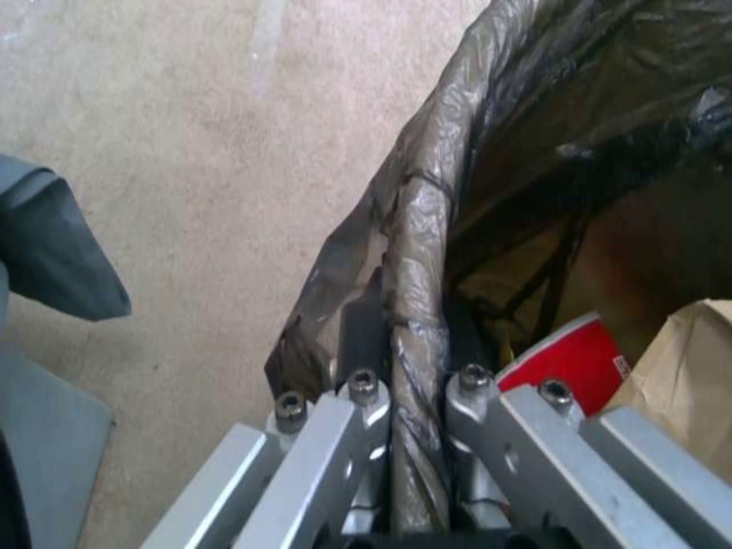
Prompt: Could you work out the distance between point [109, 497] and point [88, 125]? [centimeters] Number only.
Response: 39.5

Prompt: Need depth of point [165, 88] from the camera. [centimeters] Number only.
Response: 57.1

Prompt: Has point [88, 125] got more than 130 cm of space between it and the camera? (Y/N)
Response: N

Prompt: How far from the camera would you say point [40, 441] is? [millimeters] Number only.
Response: 308

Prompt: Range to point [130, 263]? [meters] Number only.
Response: 0.471

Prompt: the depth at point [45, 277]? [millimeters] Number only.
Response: 281

